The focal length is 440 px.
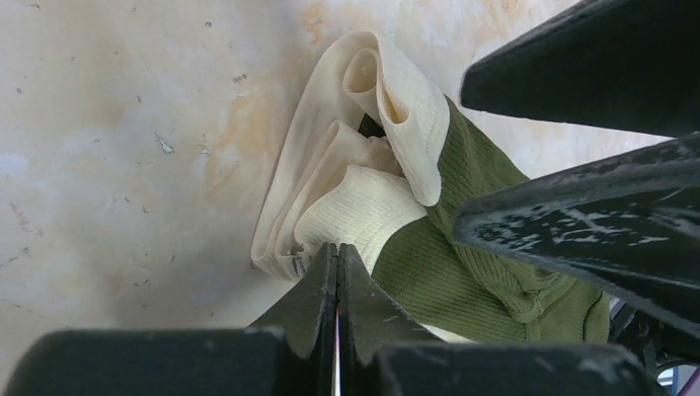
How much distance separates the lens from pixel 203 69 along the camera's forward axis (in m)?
0.13

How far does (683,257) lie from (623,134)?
31.6 centimetres

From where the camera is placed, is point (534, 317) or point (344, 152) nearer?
point (344, 152)

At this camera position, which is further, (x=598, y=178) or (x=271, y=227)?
(x=271, y=227)

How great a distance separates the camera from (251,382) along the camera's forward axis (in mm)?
31

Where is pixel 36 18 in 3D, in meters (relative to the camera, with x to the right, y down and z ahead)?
(-0.077, -0.044, 0.104)

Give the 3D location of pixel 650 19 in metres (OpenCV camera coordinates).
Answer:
(0.068, -0.040, 0.100)

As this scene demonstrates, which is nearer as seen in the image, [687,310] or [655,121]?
[687,310]

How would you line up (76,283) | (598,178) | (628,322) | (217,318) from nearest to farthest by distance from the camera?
(598,178), (76,283), (217,318), (628,322)

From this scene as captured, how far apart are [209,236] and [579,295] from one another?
0.21 metres

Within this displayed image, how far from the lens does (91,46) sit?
11.2cm

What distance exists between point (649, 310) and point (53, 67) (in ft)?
0.49

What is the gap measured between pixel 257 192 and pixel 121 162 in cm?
4.2

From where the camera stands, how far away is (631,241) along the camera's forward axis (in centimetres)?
8.4

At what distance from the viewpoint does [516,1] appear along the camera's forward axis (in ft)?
0.81

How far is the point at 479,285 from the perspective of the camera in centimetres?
18.3

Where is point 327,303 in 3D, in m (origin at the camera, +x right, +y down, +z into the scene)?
(-0.005, 0.022, 0.092)

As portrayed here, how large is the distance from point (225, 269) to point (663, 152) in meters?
0.11

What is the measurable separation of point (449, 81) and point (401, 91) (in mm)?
90

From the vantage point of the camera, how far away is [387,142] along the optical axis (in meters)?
0.14

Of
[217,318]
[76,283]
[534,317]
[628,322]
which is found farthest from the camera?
[628,322]

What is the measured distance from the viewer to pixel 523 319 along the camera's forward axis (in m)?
0.20

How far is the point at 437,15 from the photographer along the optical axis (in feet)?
0.67
